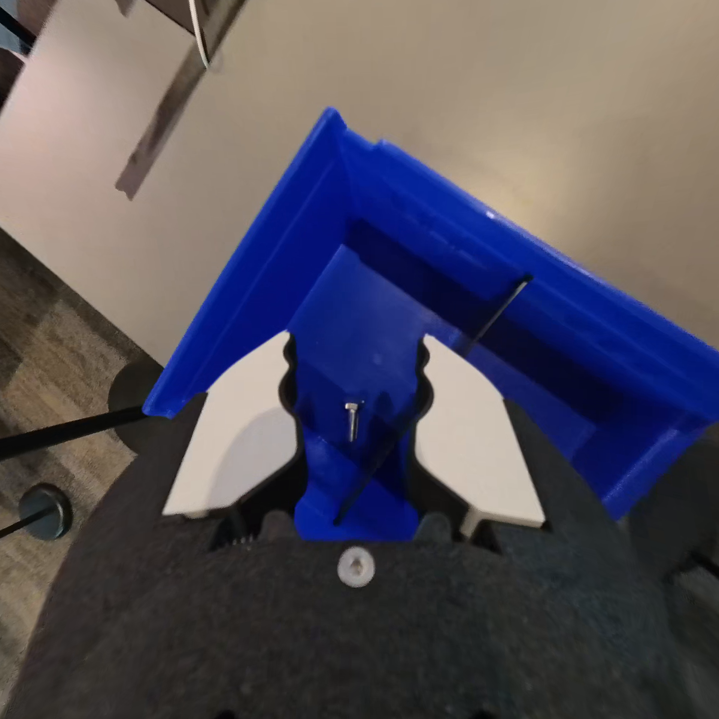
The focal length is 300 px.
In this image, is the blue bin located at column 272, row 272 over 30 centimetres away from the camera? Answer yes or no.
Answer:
no
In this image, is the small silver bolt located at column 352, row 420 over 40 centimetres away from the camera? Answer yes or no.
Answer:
no
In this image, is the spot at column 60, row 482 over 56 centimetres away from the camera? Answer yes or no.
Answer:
yes
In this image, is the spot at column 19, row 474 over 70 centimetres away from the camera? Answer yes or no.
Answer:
yes
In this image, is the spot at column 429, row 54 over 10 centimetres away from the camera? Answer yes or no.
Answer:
yes
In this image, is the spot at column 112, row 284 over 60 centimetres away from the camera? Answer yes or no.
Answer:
no
